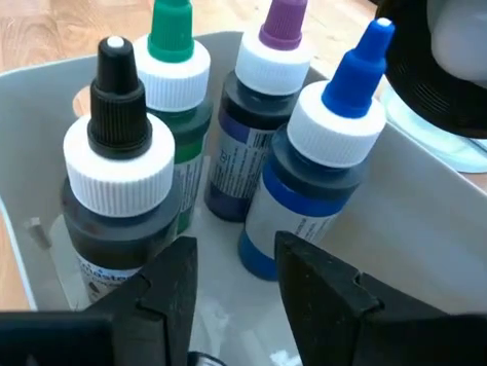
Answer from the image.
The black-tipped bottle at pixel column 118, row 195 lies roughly two inches from the fingertips.
